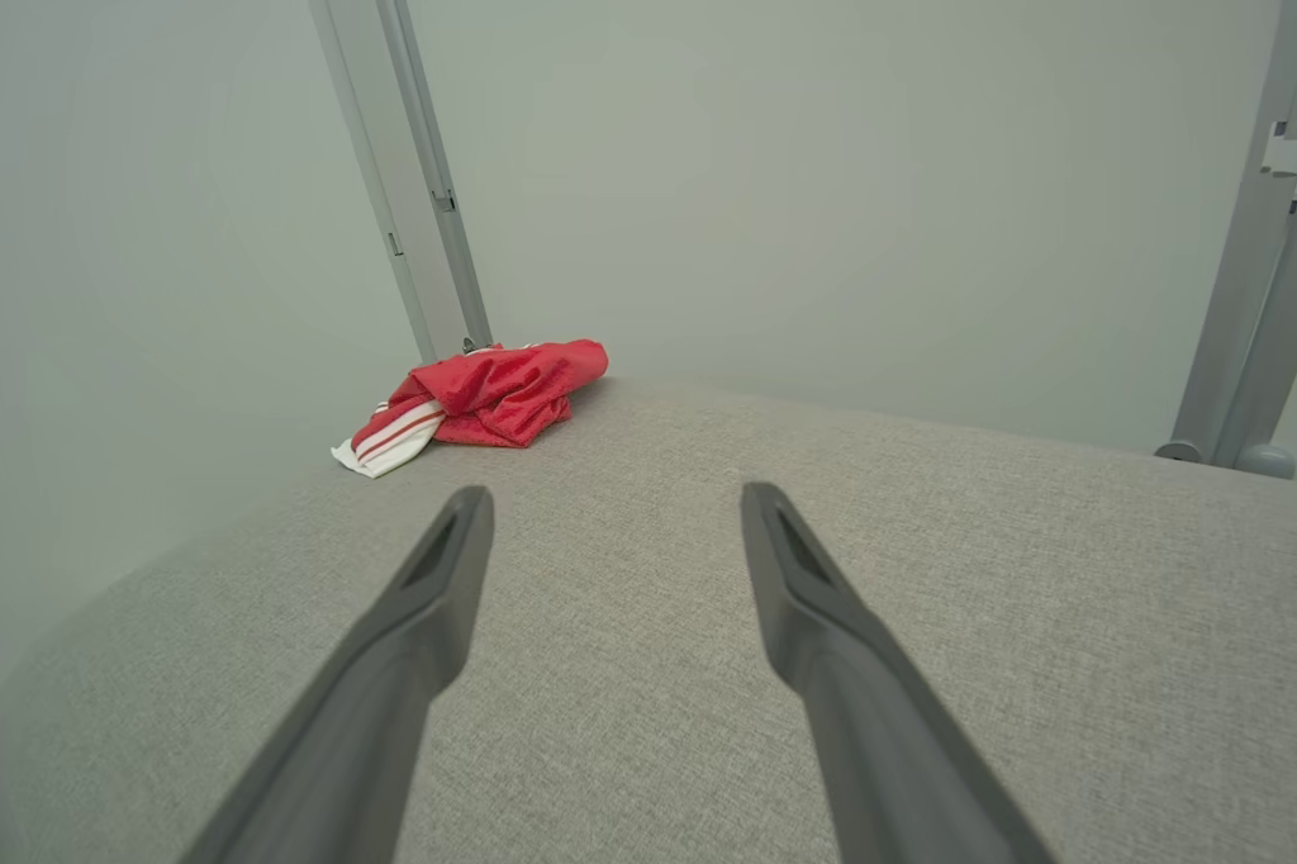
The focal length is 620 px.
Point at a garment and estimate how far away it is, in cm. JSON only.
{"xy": [484, 397], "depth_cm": 44.7}
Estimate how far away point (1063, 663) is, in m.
0.21
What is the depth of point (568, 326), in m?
0.91
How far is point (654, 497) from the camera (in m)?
0.34
